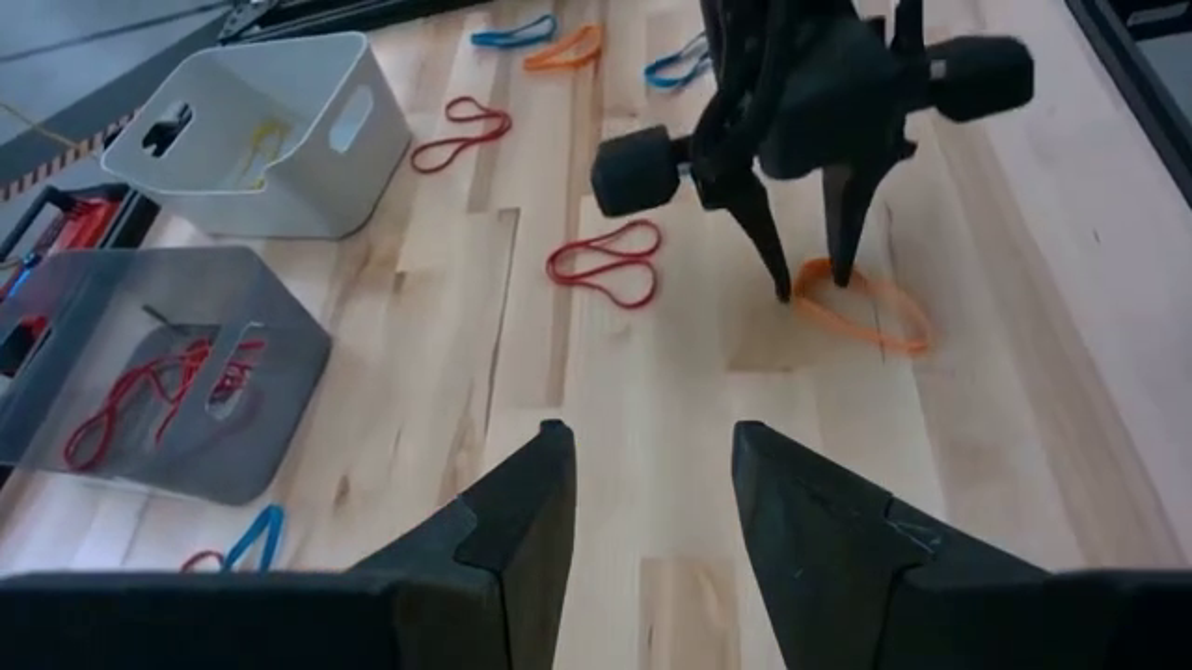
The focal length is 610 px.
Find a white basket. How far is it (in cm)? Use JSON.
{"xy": [270, 140], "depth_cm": 54.1}
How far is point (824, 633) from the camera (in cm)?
7.3
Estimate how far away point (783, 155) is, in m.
0.229
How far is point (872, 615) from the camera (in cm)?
6.2
